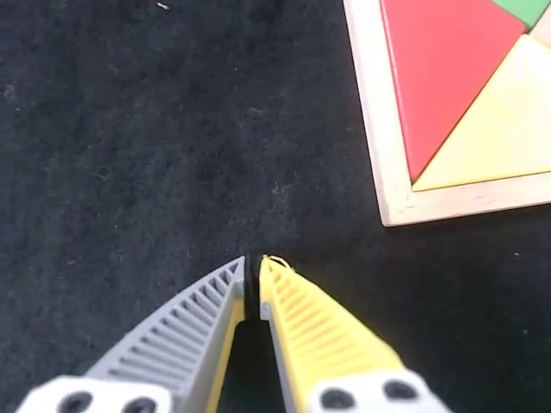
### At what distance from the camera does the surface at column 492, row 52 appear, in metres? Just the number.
0.137

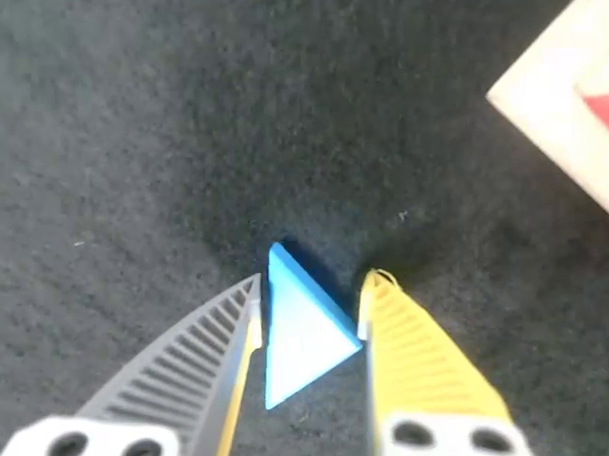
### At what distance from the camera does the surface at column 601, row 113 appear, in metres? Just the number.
0.088

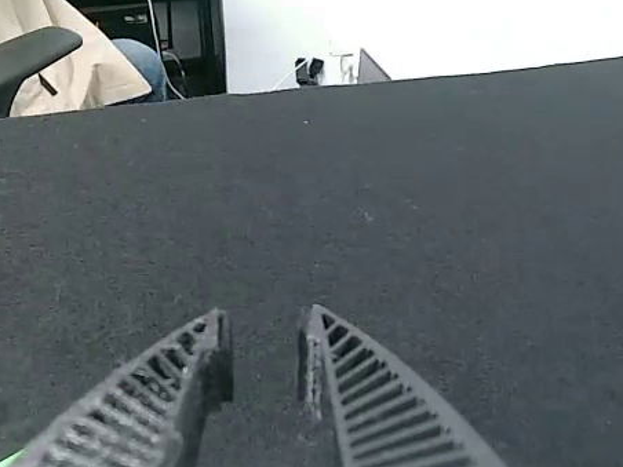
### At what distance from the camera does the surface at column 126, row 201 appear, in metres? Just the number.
0.337

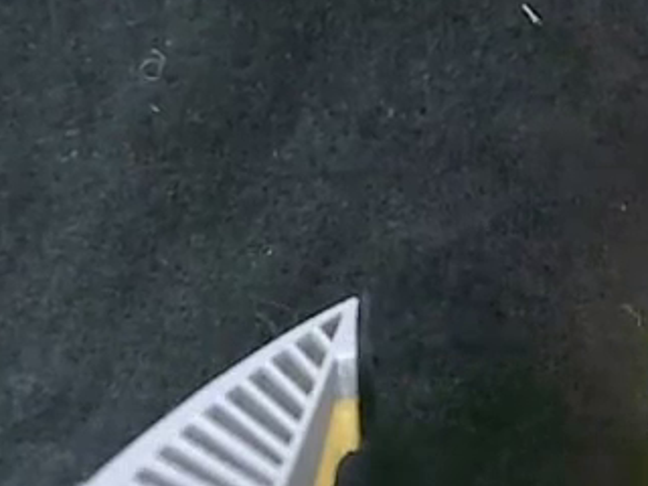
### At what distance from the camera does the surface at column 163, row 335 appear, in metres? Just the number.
0.151

